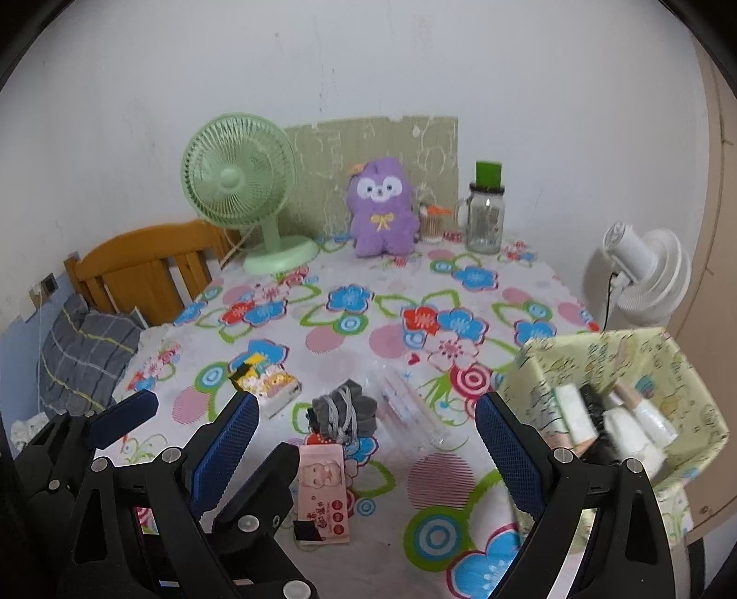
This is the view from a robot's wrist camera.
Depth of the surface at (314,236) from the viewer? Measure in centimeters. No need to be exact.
I'd estimate 71 cm.

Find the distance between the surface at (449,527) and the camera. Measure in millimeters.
Approximately 163 mm.

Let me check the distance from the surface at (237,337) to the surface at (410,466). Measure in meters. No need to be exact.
Just about 0.30 m.

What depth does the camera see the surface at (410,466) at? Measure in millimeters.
Approximately 215 mm.

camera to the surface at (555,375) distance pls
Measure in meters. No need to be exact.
It's about 0.20 m away.

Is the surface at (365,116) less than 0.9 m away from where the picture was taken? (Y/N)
Y

